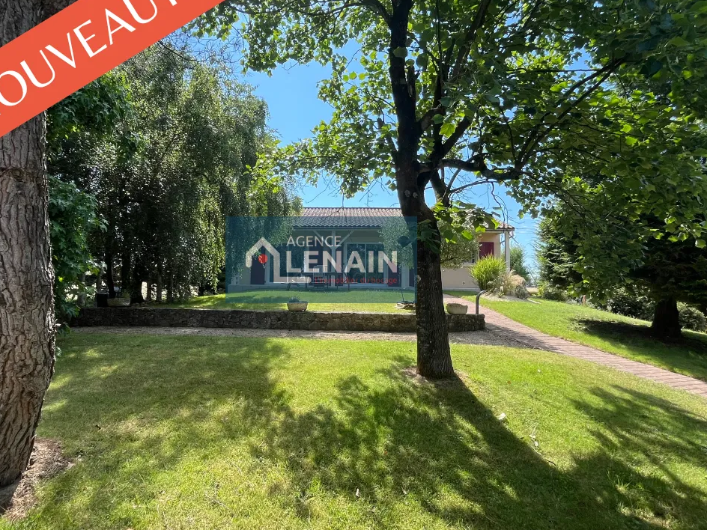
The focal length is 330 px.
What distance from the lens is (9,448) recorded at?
88.8 inches

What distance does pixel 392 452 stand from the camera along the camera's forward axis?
133 inches

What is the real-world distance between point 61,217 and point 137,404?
3.87 m

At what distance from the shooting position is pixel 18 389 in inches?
85.2

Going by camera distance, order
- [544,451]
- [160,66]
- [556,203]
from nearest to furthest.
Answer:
[544,451]
[556,203]
[160,66]

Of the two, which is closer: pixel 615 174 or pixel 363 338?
pixel 615 174

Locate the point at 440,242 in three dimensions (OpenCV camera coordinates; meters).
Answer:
(1.12, -0.30, 4.67)

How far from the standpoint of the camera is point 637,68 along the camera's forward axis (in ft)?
11.7

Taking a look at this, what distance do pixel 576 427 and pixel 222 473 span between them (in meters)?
3.98

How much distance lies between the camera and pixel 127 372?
500 cm

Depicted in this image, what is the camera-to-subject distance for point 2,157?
2.04m

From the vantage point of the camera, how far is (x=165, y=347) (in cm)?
652

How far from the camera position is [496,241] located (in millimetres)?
22230

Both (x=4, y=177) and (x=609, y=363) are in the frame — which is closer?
(x=4, y=177)

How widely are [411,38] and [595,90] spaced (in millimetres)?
2438

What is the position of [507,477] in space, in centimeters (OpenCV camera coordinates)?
(132, 188, 314)

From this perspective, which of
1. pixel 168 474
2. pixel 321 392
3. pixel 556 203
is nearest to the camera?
pixel 168 474

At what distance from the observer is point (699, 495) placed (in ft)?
10.4

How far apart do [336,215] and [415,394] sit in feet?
31.6

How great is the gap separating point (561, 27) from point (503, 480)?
465cm

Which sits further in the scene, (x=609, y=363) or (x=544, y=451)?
(x=609, y=363)

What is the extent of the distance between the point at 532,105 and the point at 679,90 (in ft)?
3.72

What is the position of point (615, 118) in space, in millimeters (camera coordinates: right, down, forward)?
(2997, -1713, 4218)
